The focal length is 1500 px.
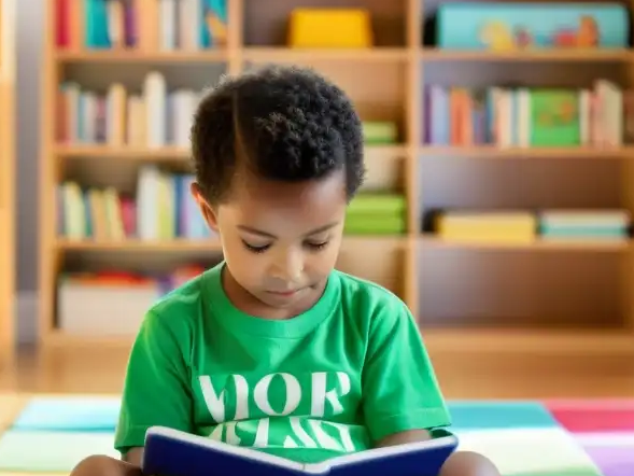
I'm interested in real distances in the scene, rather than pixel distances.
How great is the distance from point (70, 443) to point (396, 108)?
210cm

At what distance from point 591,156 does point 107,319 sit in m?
1.57

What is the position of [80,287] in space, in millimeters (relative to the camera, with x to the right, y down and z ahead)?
(-705, 146, 4471)

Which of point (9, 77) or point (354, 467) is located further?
point (9, 77)

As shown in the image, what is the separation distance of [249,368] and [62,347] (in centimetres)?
266

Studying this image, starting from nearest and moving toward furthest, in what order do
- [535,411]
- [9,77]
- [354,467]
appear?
[354,467] < [535,411] < [9,77]

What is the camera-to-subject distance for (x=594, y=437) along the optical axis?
2973mm

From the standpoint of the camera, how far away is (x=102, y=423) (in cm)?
312

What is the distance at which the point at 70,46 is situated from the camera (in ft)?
14.6

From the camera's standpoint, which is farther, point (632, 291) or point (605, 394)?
point (632, 291)

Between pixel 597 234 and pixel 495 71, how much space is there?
648 millimetres

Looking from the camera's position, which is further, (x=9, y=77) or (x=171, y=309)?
(x=9, y=77)

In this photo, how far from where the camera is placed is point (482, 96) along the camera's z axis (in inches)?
183

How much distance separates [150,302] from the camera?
443 cm

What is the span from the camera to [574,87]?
4.74 meters

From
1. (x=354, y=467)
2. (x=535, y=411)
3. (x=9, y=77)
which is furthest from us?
(x=9, y=77)

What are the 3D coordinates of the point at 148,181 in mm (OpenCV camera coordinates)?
(-502, -168, 4463)

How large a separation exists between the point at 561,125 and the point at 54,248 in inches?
61.0

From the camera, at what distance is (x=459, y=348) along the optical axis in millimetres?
4411

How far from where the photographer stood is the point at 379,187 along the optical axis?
4693mm

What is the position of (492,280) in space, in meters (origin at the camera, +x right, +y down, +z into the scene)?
(0.56, 0.13, 4.77)

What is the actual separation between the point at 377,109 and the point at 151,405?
9.86 ft

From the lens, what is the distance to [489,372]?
397 cm
